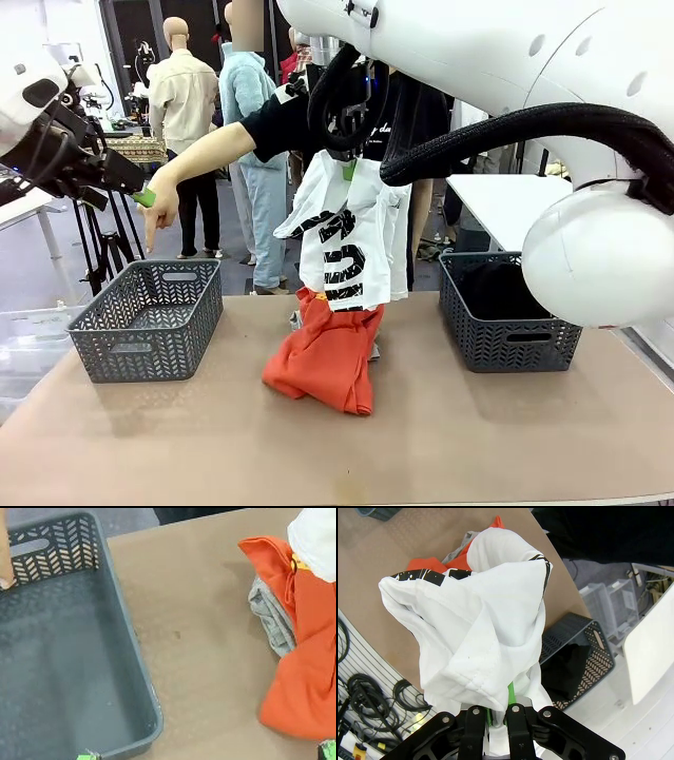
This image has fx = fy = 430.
Prompt: Tell me the distance from the viewpoint to the light grey garment at pixel x=269, y=606. Write numbers in words.
Response: Fifty-seven centimetres.

Prompt: Going by depth from the camera, is the spot at x=245, y=736 the nearer one relative to the spot at x=325, y=541?
Response: No.

Prompt: What is the true 3D distance from the spot at x=245, y=736 to the light grey garment at pixel x=269, y=606? Write numbers in words.
Response: Eighteen centimetres.

Prompt: Which is closer to the camera if you compare the spot at x=320, y=716 and the spot at x=246, y=669?
Response: The spot at x=320, y=716.

Prompt: Could you estimate how far the spot at x=144, y=583 is from the camera? Write numbers in words.
Response: Sixty-three centimetres.

Prompt: How far off is the spot at x=20, y=756 from whoever took this picture? Write numbers in words.
Response: Fifty-one centimetres.

Prompt: Estimate the camera's range to the spot at x=214, y=615. Write numbers in words.
Response: Sixty-one centimetres.

